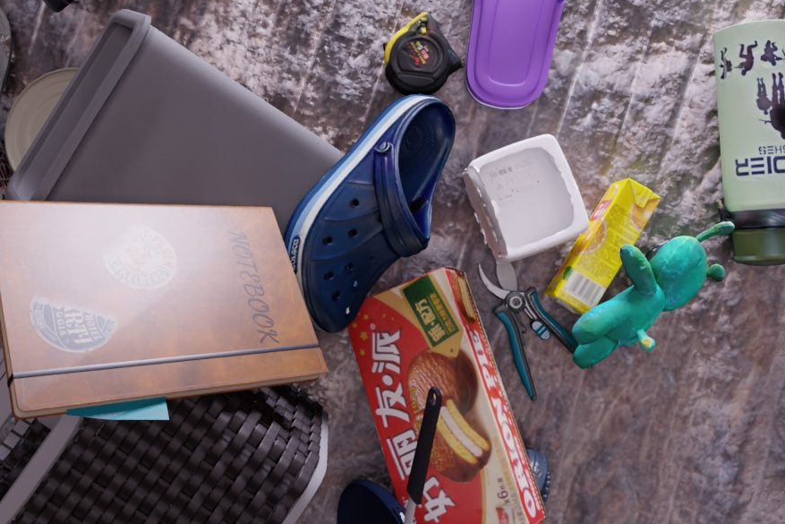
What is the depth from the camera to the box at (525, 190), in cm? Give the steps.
Edges: (504, 146), (546, 250)
True span across the view: about 10.4 cm
Apparent span = sqrt((546 - 504)^2 + (250 - 146)^2) = 112 px
Focal length: about 820 px
Distance from the camera = focal length * true span / apparent span = 820 * 10.4 / 112 = 76.1 cm
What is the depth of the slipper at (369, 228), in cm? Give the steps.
Edges: (454, 121), (301, 289)
True span across the view: about 20.8 cm
Apparent span = sqrt((454 - 301)^2 + (289 - 121)^2) = 227 px
Distance from the camera = focal length * true span / apparent span = 820 * 20.8 / 227 = 75.1 cm
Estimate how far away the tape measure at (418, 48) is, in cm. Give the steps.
Edges: (388, 81), (446, 38)
True span across the view: about 7.2 cm
Apparent span = sqrt((446 - 388)^2 + (81 - 38)^2) = 72 px
Distance from the camera = focal length * true span / apparent span = 820 * 7.2 / 72 = 82.0 cm
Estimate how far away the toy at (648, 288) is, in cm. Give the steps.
Edges: (580, 367), (728, 221)
True span across the view: about 19.7 cm
Apparent span = sqrt((728 - 580)^2 + (367 - 221)^2) = 208 px
Distance from the camera = focal length * true span / apparent span = 820 * 19.7 / 208 = 77.7 cm
